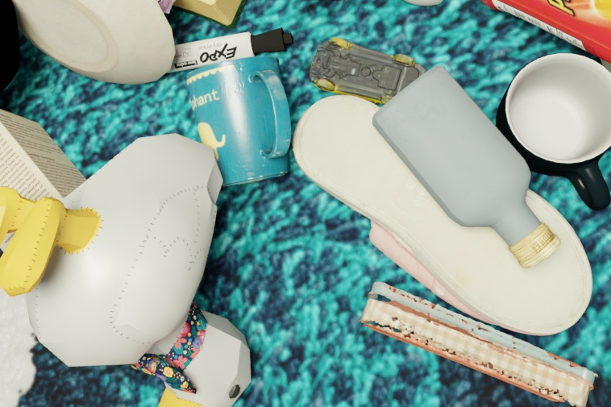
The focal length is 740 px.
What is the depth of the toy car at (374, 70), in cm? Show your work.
Edge pixels: (319, 45), (423, 72)
Real span parallel to the image plane ≈ 9.7 cm
Span in pixels = √((423 - 319)² + (72 - 45)²) = 107 px
Depth = focal length × real span / span in pixels = 740 × 9.7 / 107 = 67.1 cm
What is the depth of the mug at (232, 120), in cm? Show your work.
Edge pixels: (231, 60), (258, 181)
Real span parallel to the image plane ≈ 10.8 cm
Span in pixels = √((258 - 231)² + (181 - 60)²) = 124 px
Depth = focal length × real span / span in pixels = 740 × 10.8 / 124 = 64.5 cm
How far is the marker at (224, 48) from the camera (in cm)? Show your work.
Edge pixels: (173, 59), (292, 36)
Real span parallel to the image plane ≈ 11.4 cm
Span in pixels = √((292 - 173)² + (59 - 36)²) = 121 px
Depth = focal length × real span / span in pixels = 740 × 11.4 / 121 = 69.7 cm
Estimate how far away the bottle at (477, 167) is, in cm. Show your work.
Edge pixels: (402, 89), (546, 259)
Real span parallel to the image plane ≈ 17.2 cm
Span in pixels = √((546 - 402)² + (259 - 89)²) = 223 px
Depth = focal length × real span / span in pixels = 740 × 17.2 / 223 = 57.1 cm
